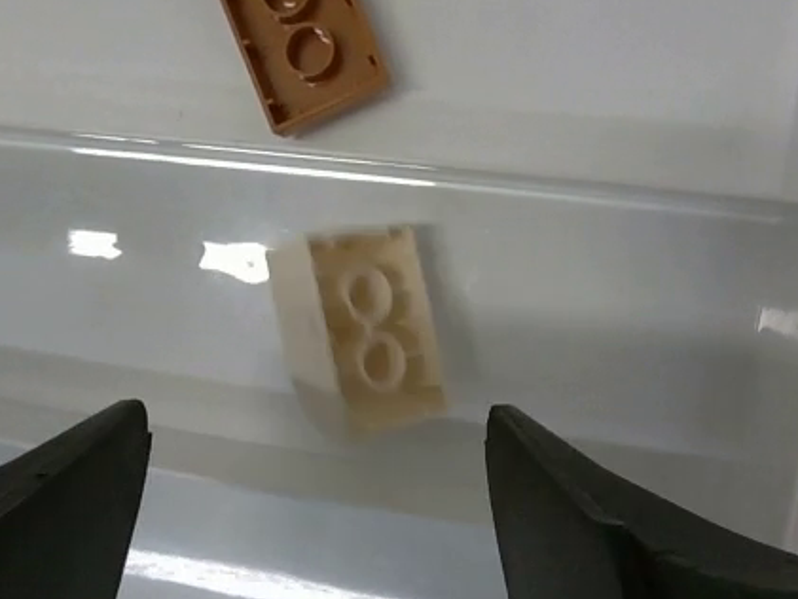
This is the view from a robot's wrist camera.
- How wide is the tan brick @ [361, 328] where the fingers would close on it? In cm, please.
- 3.8cm
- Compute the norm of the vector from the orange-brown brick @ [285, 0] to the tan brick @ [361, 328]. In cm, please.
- 8.5cm
